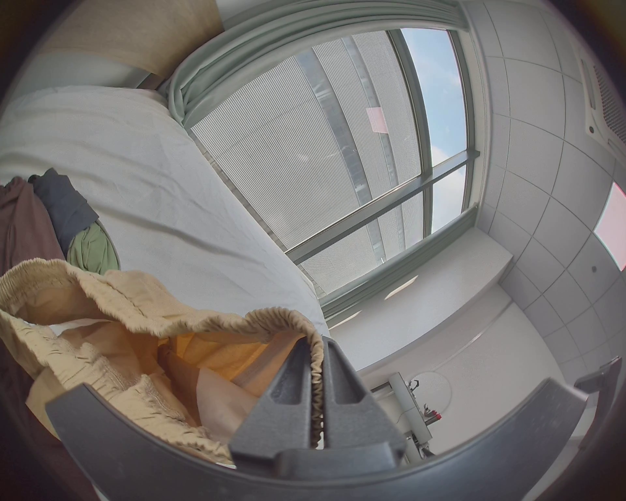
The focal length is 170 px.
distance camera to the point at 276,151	104.5 centimetres
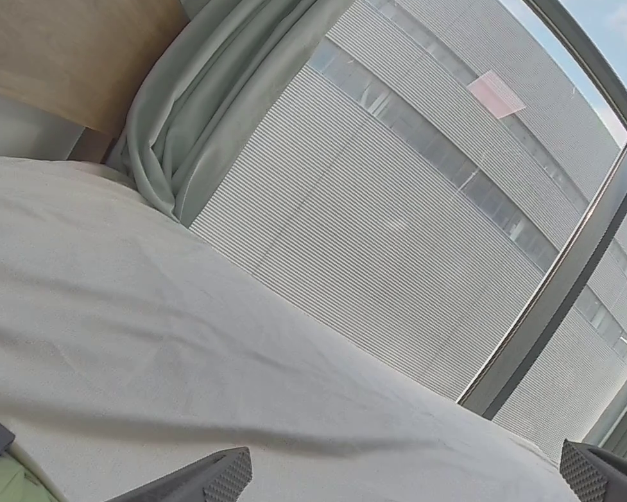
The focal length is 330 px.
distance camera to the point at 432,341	120.4 centimetres
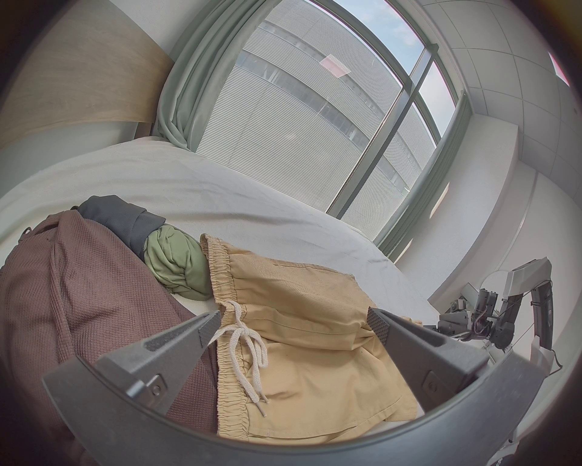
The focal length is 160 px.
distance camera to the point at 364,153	132.3 centimetres
